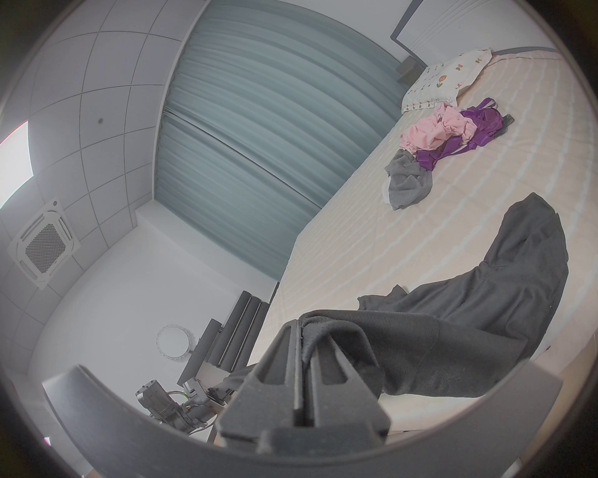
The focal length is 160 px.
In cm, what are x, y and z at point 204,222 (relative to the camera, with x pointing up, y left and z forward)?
(27.6, 153.1, 239.7)

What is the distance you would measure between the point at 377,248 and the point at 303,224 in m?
1.579

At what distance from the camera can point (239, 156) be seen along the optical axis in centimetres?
166.0

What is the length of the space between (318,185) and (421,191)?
1.395 metres

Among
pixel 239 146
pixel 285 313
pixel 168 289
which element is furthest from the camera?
pixel 168 289

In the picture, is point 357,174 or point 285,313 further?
point 357,174

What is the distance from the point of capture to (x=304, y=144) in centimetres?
147.0

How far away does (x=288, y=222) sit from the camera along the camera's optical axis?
206.0 cm

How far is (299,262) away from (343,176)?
1.032 m

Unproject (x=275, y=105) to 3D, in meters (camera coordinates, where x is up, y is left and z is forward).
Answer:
(1.297, 0.227, 1.286)

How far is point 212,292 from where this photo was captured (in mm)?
2400

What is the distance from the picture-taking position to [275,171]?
66.65 inches

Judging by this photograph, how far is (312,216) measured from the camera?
1.928m

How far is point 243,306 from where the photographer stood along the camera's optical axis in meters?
2.323

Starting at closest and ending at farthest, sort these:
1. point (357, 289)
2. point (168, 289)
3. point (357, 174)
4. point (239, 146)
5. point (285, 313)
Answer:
1. point (357, 289)
2. point (285, 313)
3. point (357, 174)
4. point (239, 146)
5. point (168, 289)

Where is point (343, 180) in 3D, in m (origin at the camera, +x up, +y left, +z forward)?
(0.619, -0.469, 1.596)

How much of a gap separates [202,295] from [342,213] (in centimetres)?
248.3

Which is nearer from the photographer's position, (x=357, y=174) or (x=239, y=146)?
(x=357, y=174)

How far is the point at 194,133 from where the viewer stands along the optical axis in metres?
1.558

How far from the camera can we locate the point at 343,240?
72.0cm

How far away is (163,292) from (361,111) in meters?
3.396

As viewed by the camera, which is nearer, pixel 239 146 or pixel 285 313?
pixel 285 313

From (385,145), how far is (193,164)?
7.315ft
